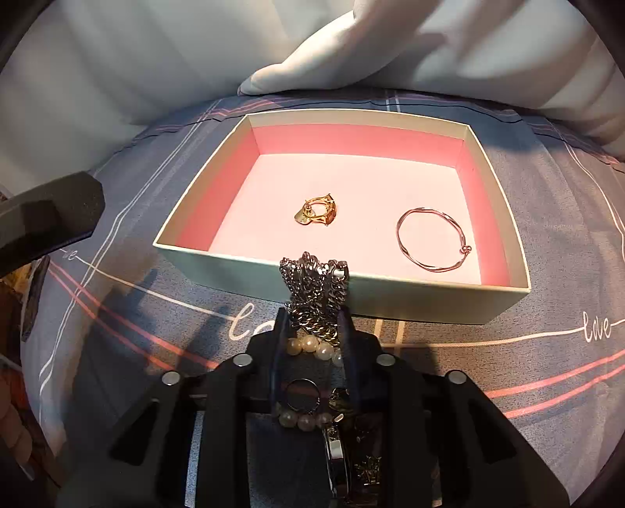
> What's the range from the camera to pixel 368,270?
145 millimetres.
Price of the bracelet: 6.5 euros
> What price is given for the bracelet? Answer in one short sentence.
The bracelet's price is 6.5 euros.
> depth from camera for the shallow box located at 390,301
105 millimetres.
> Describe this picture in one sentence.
A black gripper holds a tangle of chains and pearl-like beads near an open pink-lined box with two pieces of jewellery inside, on a patterned cloth.
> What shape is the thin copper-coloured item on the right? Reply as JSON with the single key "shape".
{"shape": "round ring"}
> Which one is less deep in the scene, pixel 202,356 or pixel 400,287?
Pixel 400,287.
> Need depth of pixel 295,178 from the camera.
199 millimetres.
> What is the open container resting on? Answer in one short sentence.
It is resting on a blue-grey patterned cloth.
